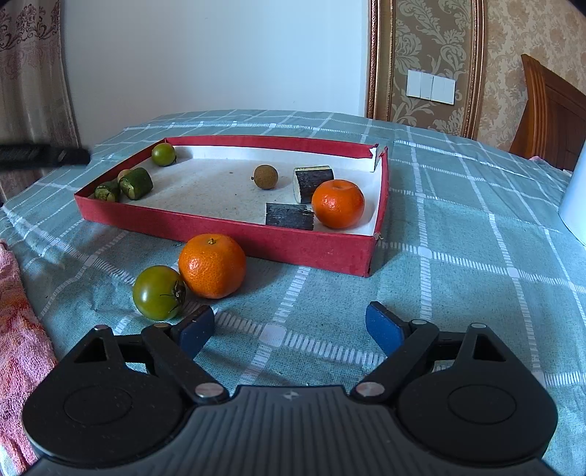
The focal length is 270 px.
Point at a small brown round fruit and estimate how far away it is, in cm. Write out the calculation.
Pixel: (265, 177)
Opposite edges: (253, 172), (277, 181)
Size in pixels = √((277 - 253)² + (181 - 172)²) = 26 px
Physical size ≈ 2.7 cm
Distance from the camera = focal length · physical size / size in pixels = 270 · 2.7 / 26 = 28.0 cm
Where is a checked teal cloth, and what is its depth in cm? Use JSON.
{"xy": [457, 293], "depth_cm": 16.8}
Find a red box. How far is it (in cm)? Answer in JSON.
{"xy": [293, 245], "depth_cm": 17.9}
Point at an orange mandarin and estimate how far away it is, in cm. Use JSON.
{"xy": [212, 265], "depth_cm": 15.4}
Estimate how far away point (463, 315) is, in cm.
15.3
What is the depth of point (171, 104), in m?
0.849
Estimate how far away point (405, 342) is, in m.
0.077
